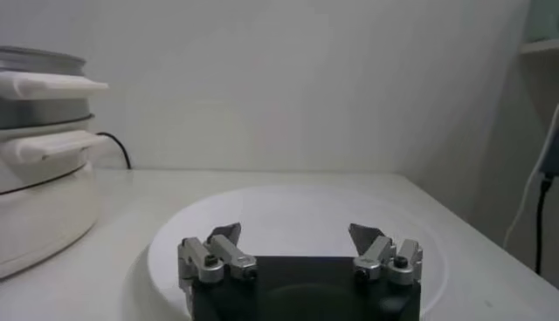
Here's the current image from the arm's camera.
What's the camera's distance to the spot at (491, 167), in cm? 67.6
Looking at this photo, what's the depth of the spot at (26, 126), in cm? 27.2
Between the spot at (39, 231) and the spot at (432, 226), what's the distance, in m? 0.488
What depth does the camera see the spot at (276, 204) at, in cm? 44.8
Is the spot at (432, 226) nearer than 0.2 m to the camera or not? No.
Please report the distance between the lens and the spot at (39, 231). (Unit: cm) 29.7
